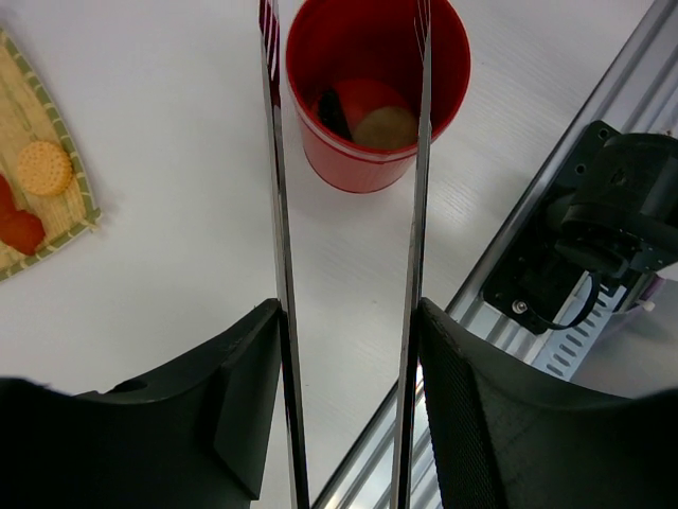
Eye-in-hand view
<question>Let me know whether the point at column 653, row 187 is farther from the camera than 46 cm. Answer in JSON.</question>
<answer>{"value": false}</answer>
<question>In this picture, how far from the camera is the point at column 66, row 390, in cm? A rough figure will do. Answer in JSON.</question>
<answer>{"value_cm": 37}</answer>
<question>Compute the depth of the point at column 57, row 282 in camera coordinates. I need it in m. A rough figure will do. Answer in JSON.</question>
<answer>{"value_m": 0.37}</answer>
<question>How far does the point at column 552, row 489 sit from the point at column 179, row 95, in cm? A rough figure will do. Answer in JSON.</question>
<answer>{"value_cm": 41}</answer>
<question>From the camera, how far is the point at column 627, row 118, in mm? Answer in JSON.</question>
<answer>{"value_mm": 391}</answer>
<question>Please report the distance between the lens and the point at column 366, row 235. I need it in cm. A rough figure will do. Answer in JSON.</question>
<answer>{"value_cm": 38}</answer>
